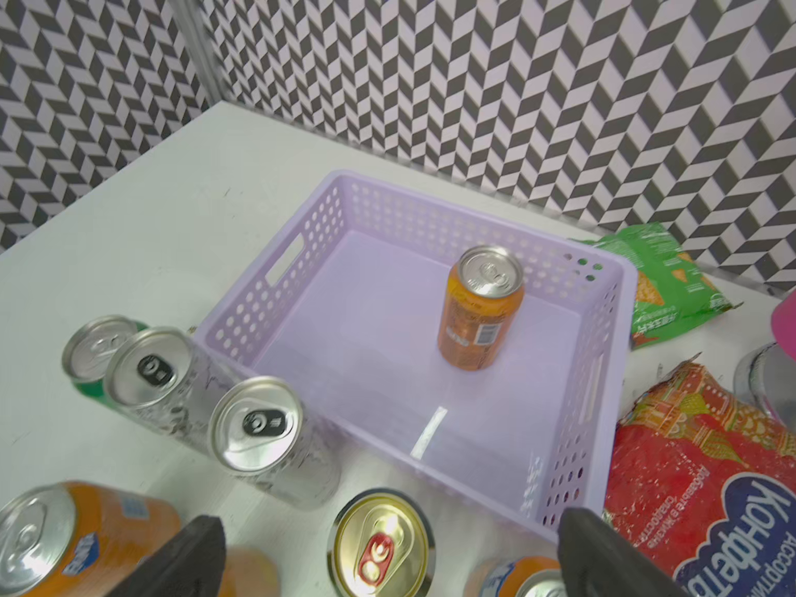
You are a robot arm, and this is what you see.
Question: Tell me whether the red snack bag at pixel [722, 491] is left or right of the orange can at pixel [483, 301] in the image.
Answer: Right.

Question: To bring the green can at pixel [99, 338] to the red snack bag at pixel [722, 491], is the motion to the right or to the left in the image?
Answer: Right.

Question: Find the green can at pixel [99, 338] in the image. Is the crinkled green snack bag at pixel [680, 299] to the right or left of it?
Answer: Right.

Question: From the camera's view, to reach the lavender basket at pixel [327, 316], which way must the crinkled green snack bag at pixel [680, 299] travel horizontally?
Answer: Left.

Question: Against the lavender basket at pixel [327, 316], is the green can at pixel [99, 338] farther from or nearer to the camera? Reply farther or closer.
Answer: Closer.

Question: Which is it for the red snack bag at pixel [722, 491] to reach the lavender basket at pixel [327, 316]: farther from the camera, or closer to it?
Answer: Farther.

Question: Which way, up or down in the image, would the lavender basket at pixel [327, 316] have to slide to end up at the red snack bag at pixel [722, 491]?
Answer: Down.

